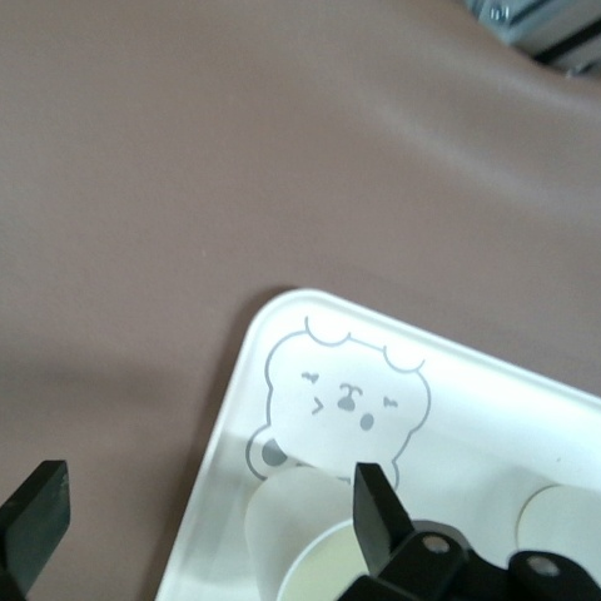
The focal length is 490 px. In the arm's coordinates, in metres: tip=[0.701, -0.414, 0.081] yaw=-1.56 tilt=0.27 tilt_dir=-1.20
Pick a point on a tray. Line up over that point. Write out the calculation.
Tray: at (228, 418)
Spot straight below the gripper: (180, 430)
Error right in the image ≈ 0.024 m
Error up in the image ≈ 0.006 m
Image right, in the arm's axes = (cos(yaw), sin(yaw)) = (cos(-1.56), sin(-1.56)) = (0.011, -1.000)
Image up, in the arm's axes = (-sin(yaw), cos(yaw)) = (1.000, 0.011)
Move = error right · image right + error up · image up = 0.024 · (0.011, -1.000) + 0.006 · (1.000, 0.011) = (0.006, -0.024) m
New position = tip + move = (0.701, -0.414) + (0.006, -0.024) = (0.707, -0.438) m
Length of the move = √(0.006² + (-0.024)²) = 0.025 m
Lined up before the move (within 0.02 m)? 0.025 ≥ 0.02, so no
